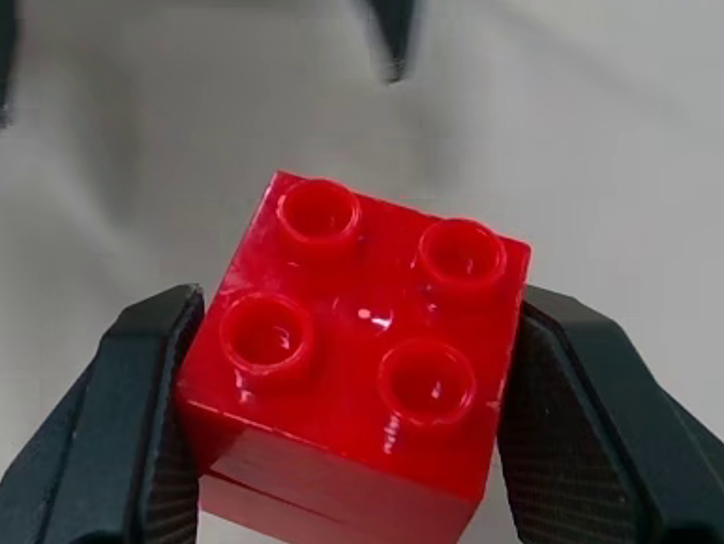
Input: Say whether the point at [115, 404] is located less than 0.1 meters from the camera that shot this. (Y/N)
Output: Y.
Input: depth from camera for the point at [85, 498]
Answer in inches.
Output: 2.3 inches.
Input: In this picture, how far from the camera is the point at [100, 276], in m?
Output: 0.164 meters.
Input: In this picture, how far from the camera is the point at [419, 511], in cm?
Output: 7.8 centimeters.
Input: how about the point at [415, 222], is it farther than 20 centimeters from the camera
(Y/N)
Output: N.
